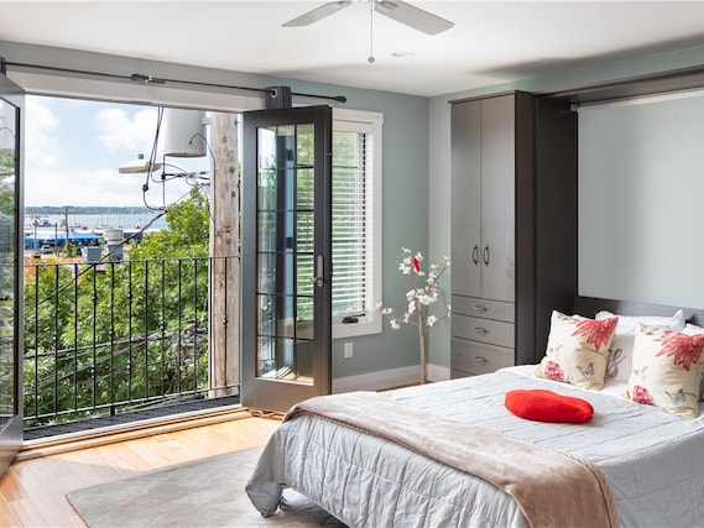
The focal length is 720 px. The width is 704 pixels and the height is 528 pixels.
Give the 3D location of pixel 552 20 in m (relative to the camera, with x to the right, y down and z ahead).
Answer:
(1.05, -1.28, 3.78)

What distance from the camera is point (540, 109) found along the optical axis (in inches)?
193

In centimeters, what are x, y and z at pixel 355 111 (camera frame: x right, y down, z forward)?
(3, -121, 568)

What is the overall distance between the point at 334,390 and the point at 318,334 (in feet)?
2.83

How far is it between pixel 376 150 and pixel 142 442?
114 inches

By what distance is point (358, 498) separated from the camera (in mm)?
2960

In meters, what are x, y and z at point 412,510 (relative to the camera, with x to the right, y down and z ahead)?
(0.23, 0.94, 2.73)

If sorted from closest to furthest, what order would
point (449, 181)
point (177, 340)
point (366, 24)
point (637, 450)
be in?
point (637, 450)
point (366, 24)
point (449, 181)
point (177, 340)

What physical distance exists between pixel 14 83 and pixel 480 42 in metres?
2.68

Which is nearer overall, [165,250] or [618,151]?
[618,151]

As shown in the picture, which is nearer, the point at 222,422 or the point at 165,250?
the point at 222,422

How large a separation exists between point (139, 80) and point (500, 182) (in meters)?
2.48

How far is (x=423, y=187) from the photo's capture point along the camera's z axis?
621 centimetres

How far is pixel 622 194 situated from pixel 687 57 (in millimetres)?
933

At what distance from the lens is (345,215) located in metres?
5.79

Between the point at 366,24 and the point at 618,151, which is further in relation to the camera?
the point at 618,151

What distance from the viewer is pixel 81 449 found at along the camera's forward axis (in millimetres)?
4317

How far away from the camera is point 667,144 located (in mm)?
4560

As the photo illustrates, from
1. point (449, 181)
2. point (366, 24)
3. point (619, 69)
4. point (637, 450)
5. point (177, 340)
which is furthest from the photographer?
point (177, 340)

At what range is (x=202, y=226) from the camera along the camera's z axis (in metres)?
8.14

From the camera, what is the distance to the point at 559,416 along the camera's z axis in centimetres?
324

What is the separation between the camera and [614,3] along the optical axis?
348 centimetres

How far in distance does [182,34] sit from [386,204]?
2.46 m
